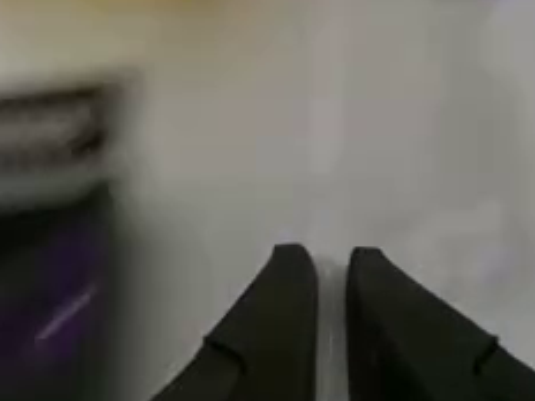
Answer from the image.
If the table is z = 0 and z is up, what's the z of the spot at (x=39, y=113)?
47 millimeters
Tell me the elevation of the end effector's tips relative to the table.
115 millimeters
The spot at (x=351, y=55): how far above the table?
0 millimeters
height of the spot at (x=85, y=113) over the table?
46 millimeters
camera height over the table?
217 millimeters
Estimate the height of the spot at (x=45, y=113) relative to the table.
47 millimeters
